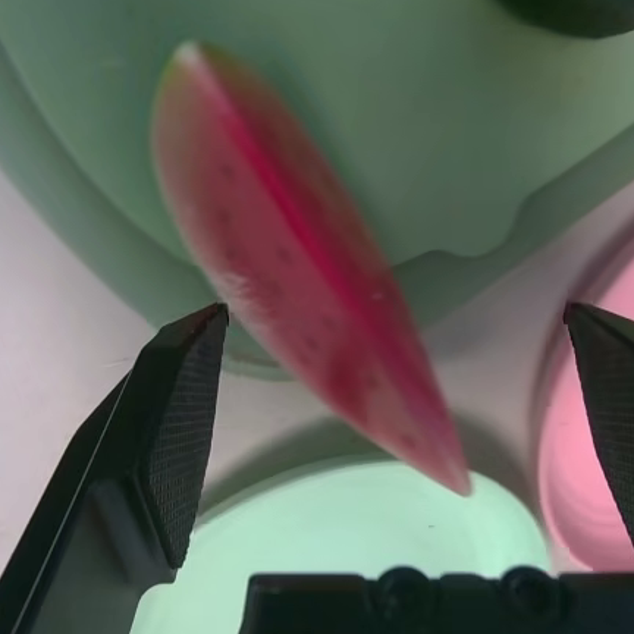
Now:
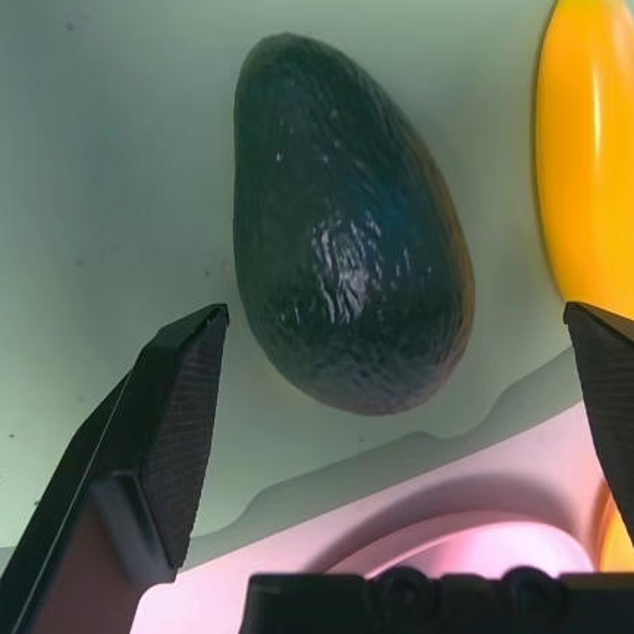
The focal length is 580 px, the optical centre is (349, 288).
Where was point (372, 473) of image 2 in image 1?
[617, 167]
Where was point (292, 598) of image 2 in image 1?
on the gripper
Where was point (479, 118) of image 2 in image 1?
out of view
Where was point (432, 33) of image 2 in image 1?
out of view
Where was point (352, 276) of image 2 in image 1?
out of view
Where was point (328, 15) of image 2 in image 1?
out of view
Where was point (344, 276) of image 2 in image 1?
out of view
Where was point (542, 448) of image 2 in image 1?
out of view
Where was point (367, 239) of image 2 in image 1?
out of view
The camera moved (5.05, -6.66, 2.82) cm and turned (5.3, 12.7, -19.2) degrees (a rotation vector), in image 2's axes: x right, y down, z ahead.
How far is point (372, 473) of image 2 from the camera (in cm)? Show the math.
Match in image 1: (617, 167)
Lens distortion: small
With the camera's turn undone = (617, 167) rotated by (-5.3, -12.7, 19.2) degrees = (488, 295)
Disparity in y = 295 − 473 = -178 px
Pixels from centre = 295 − 288 = 7 px
Depth = (focal length × move down − pixels from centre × move ahead) ÷ disparity = (580 × (-6.66) − 7 × 2.82) ÷ (-178) = (-3862.8 − 19.74) ÷ (-178) = -3882.54 ÷ (-178) = 21.8 cm
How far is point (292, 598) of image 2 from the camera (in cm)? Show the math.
Match in image 1: it moves with the camera, so can't triangulate
Estimated depth ≈ 6.1 cm
